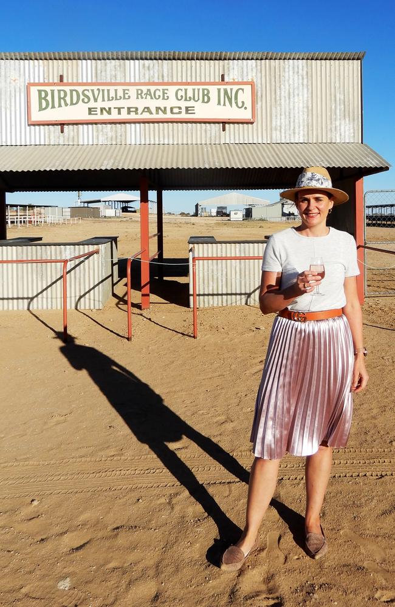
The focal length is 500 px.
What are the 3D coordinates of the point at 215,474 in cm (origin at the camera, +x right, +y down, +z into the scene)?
(12, 119, 345)

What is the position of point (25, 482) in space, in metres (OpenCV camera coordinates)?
(-1.16, 1.22, 3.37)

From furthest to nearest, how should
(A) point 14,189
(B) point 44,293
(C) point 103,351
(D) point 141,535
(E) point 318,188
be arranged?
(A) point 14,189
(B) point 44,293
(C) point 103,351
(D) point 141,535
(E) point 318,188

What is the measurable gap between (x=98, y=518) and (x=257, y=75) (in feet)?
30.7

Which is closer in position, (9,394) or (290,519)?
(290,519)

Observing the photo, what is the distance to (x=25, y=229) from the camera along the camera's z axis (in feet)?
113

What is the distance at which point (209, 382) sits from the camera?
536 cm

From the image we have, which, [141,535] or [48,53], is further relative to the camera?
[48,53]

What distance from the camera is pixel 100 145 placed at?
32.5 feet

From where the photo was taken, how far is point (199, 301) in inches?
369

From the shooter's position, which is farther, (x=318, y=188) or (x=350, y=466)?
(x=350, y=466)

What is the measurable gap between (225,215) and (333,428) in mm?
72380

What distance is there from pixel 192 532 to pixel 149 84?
29.7 ft

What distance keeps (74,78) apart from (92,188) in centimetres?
401

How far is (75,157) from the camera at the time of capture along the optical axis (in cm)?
932

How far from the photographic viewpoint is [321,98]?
9.99 metres

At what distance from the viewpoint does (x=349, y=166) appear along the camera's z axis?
8.66 metres

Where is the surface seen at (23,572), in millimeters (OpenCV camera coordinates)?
(-870, 1344, 2488)

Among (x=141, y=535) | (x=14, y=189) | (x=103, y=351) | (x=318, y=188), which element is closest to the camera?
(x=318, y=188)

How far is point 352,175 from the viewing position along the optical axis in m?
9.60

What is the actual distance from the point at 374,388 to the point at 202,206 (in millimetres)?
54888

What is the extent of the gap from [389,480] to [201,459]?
1.31 meters

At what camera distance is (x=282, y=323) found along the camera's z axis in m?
2.46
